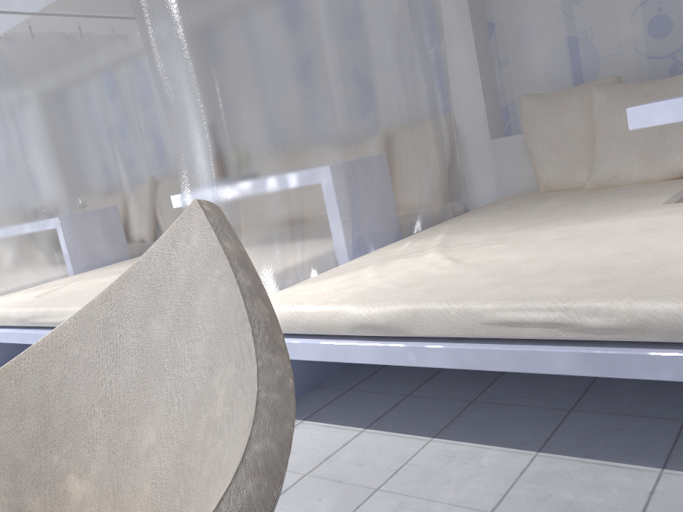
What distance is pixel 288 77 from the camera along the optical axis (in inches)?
94.0

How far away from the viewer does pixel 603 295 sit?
4.31ft

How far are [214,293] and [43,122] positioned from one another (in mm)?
3499

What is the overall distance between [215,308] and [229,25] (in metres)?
1.53

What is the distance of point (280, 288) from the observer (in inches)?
87.4

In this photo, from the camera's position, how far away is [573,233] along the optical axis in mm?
2003

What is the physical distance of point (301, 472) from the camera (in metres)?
1.70

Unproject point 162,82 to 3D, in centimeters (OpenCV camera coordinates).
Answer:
(-56, -54, 202)

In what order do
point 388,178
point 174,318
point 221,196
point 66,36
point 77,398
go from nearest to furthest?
point 174,318
point 77,398
point 221,196
point 388,178
point 66,36

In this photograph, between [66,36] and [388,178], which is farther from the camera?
[66,36]

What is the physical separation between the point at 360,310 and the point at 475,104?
216 centimetres

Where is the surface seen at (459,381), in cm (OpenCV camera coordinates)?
(38, 40, 208)

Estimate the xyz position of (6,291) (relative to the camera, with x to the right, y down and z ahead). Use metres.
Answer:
(-1.91, 0.20, 3.73)

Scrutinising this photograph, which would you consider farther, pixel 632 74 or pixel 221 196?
pixel 632 74

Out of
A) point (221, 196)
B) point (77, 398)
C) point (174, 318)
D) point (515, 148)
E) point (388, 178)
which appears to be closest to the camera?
point (174, 318)

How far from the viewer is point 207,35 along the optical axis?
212cm

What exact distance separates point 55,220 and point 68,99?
763mm

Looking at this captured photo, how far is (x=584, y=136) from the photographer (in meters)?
3.07

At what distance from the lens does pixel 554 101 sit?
10.4 ft

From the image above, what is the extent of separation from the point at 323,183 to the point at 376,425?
3.30ft

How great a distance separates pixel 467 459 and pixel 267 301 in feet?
3.03

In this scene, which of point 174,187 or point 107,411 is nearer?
point 107,411

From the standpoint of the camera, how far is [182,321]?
0.98m
